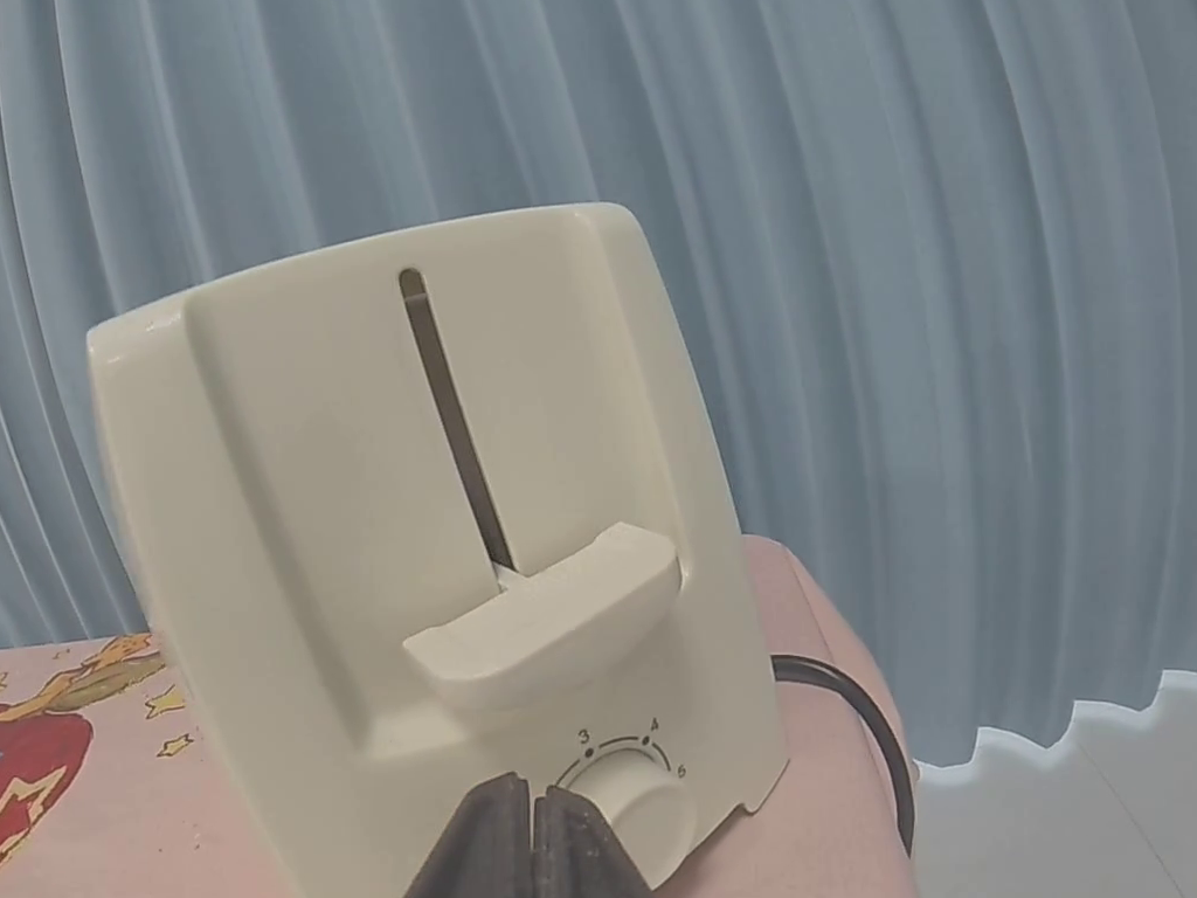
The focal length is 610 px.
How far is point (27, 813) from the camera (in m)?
0.220
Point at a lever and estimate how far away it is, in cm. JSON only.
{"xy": [540, 624], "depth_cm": 9.5}
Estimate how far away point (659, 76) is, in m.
0.689
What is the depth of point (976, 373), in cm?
70.9
